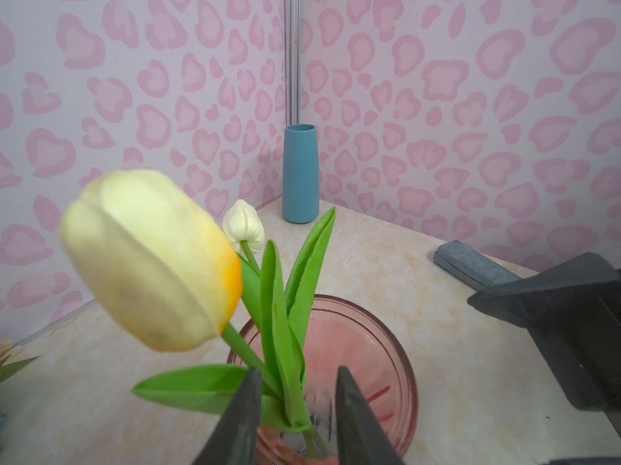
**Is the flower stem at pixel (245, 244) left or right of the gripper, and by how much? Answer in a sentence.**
The left/right gap between the gripper fingers and the flower stem at pixel (245, 244) measures 0.037 m left.

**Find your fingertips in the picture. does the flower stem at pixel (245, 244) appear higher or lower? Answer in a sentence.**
In the picture, the flower stem at pixel (245, 244) appears higher than the fingertips.

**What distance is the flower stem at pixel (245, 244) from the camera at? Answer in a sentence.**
The range from the camera to the flower stem at pixel (245, 244) is 0.203 m.

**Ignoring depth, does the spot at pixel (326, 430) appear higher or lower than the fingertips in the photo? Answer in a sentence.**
In the photo, the spot at pixel (326, 430) appears lower than the fingertips.

